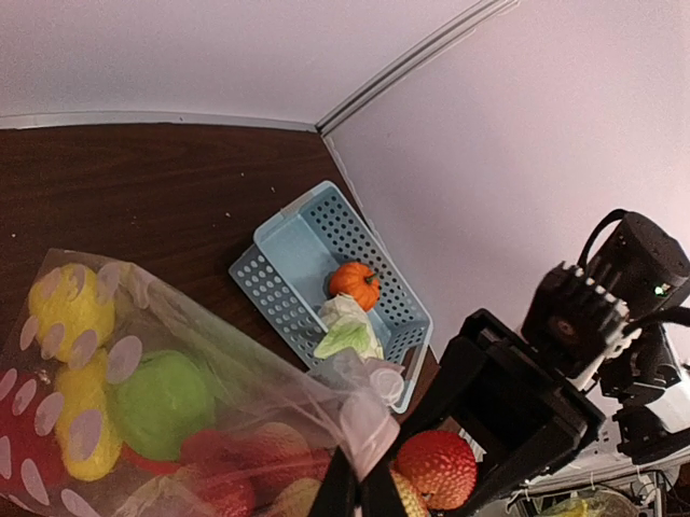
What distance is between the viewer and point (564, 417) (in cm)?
14.8

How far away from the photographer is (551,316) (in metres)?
0.123

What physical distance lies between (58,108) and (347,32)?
0.442m

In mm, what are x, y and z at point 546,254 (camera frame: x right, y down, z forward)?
(363, -28, 622)

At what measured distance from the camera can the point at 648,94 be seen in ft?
1.481

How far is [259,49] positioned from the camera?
44.5cm

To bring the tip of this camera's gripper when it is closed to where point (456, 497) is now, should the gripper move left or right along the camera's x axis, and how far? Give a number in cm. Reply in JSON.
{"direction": "right", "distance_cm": 4.2}

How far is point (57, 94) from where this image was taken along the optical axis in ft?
0.970

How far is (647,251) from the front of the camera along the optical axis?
15.6cm

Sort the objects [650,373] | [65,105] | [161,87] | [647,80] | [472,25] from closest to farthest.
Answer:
1. [650,373]
2. [65,105]
3. [161,87]
4. [647,80]
5. [472,25]

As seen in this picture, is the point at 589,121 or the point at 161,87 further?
the point at 589,121

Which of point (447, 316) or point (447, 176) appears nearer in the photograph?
point (447, 176)

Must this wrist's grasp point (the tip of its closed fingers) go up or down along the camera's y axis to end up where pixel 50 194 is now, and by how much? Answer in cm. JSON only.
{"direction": "up", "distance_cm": 13.3}

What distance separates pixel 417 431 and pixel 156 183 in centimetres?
40.9

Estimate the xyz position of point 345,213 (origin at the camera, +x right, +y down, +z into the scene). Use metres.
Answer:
(-0.014, -0.087, 0.557)

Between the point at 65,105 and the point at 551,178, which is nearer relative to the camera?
the point at 65,105

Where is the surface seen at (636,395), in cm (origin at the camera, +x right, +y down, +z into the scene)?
(21.0, 9.4, 20.2)

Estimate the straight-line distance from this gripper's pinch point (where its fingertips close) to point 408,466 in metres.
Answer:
0.059

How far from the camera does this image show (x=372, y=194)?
2.544ft

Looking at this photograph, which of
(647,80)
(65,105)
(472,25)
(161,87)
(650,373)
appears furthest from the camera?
(472,25)

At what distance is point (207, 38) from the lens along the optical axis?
0.372 m

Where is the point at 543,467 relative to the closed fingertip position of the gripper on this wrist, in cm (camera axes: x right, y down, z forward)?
(8.8, 4.0, 4.4)

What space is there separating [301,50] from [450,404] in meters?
0.544

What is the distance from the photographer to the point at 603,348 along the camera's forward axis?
4.22 inches

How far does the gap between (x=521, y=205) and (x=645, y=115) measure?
30.6 centimetres

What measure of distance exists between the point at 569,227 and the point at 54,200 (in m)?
0.776

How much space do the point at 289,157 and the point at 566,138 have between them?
1.680 feet
